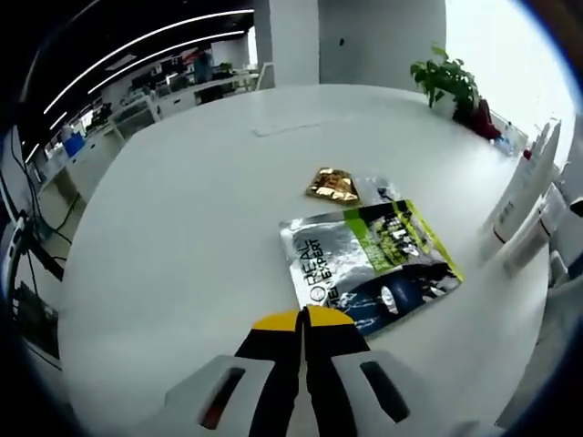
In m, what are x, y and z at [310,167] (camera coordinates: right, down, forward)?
(0.020, -0.072, 0.262)

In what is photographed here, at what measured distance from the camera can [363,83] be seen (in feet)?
7.50

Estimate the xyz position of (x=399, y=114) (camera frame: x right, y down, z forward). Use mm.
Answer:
(339, -342, 496)

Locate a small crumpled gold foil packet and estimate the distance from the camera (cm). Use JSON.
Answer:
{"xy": [332, 185], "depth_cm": 22.7}

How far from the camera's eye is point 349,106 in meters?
0.51

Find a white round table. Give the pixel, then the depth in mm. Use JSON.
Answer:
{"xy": [182, 227], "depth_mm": 193}

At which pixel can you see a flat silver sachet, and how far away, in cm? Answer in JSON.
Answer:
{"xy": [368, 265], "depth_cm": 15.0}

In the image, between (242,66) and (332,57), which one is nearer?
(332,57)

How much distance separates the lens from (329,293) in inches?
5.38

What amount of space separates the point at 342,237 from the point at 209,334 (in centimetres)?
14.1

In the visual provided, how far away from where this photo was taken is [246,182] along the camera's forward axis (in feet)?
0.80

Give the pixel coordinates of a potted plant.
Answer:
(446,81)

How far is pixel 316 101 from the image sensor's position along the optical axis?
554 millimetres

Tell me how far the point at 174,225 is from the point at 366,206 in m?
0.22

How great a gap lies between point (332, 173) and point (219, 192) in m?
0.15

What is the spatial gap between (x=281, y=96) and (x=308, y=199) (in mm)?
609

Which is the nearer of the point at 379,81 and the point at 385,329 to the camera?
the point at 385,329

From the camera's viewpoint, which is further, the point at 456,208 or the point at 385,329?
the point at 456,208

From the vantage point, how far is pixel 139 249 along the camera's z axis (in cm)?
17.0

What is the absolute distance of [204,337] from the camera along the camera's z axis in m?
0.12

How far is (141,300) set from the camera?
0.424 feet
